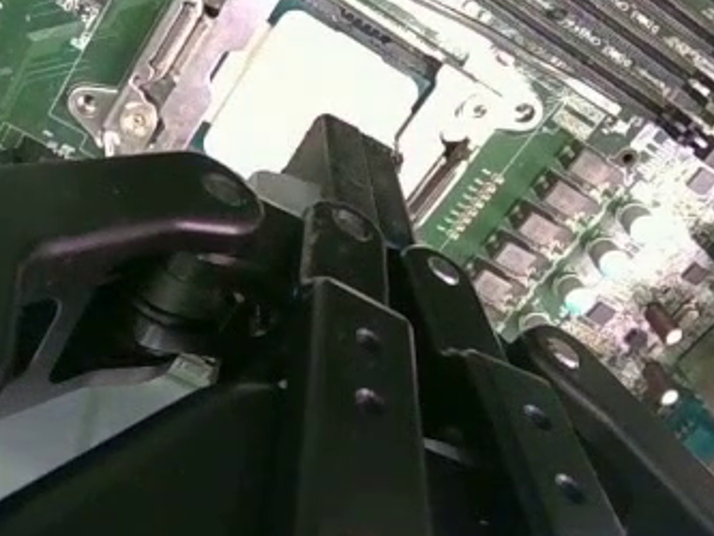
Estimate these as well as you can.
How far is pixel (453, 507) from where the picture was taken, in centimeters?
9.1
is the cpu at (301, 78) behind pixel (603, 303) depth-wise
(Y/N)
N
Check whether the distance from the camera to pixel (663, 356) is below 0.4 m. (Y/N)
Y
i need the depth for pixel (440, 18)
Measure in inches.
8.0
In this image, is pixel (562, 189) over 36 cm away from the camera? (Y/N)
N
